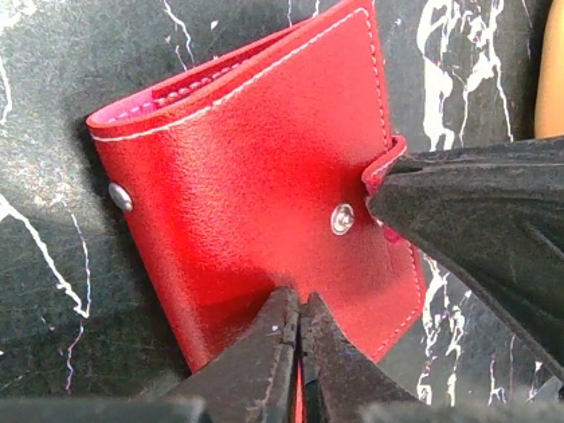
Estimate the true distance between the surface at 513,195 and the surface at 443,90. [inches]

Around 3.6in.

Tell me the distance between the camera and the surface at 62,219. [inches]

Around 4.7in.

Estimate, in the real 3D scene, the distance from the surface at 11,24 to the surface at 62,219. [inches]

Around 1.5in.

